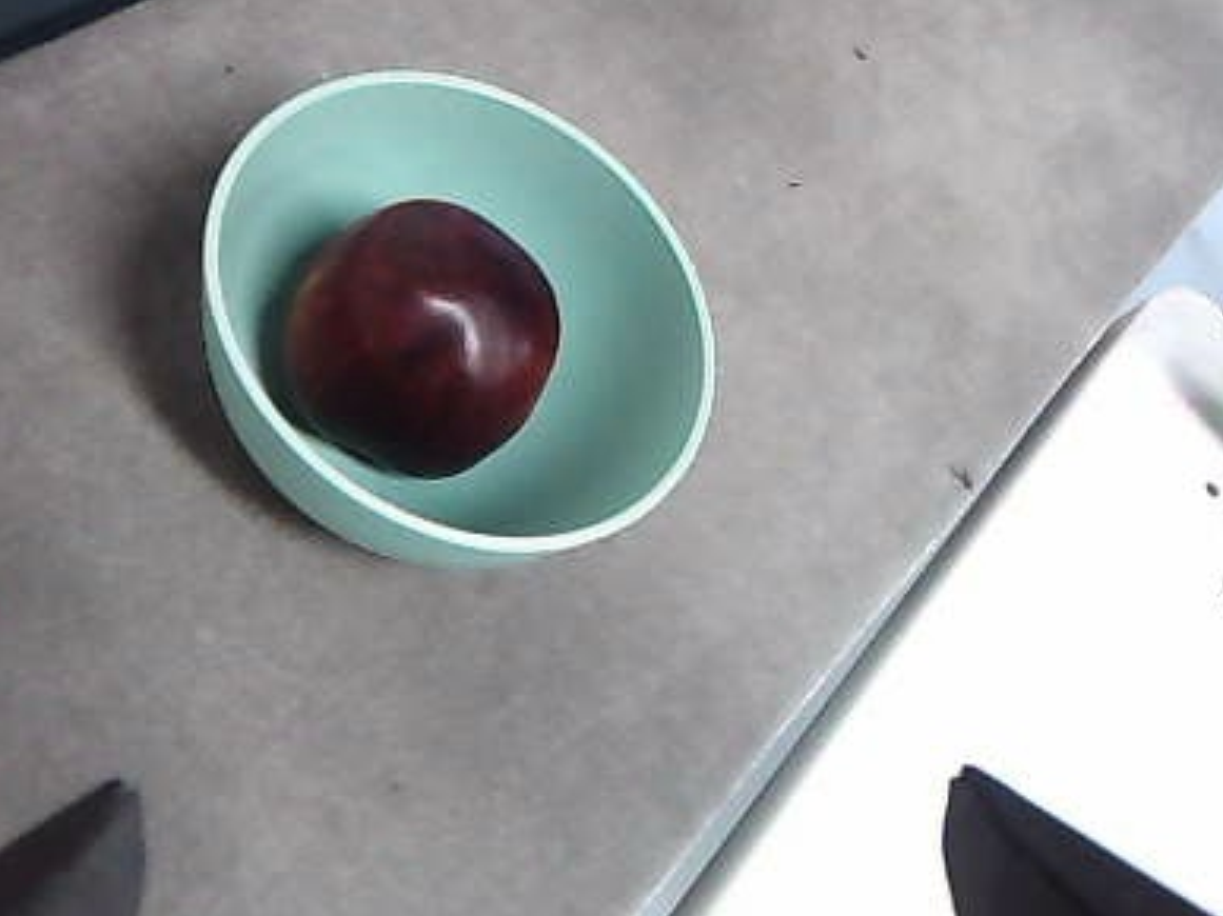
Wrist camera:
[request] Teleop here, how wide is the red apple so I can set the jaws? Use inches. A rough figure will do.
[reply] 2
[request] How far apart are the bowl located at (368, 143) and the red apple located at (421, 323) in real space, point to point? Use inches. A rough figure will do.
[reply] 3
